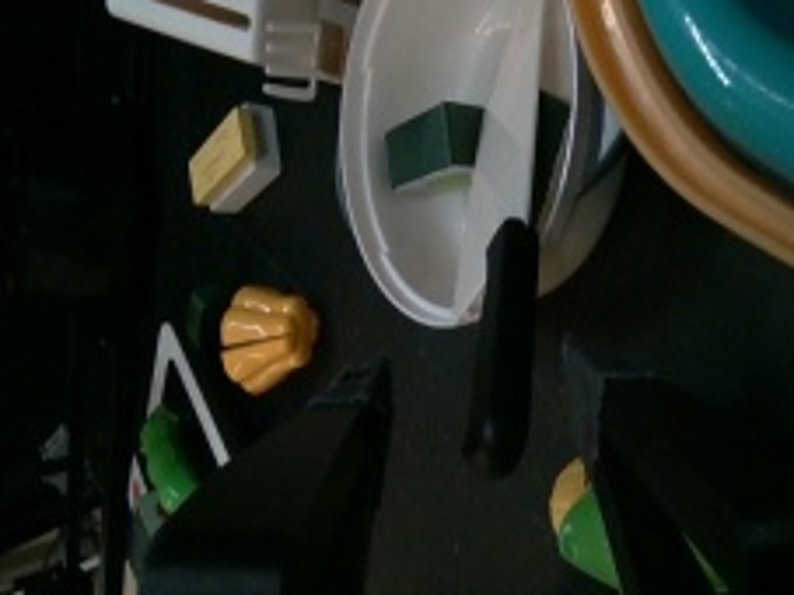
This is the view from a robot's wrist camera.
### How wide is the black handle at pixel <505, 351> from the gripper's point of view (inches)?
0.6 inches

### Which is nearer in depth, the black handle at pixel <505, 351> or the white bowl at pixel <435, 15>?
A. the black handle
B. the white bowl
A.

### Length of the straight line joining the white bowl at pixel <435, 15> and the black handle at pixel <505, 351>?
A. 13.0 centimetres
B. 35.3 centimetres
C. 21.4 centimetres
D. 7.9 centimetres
A.

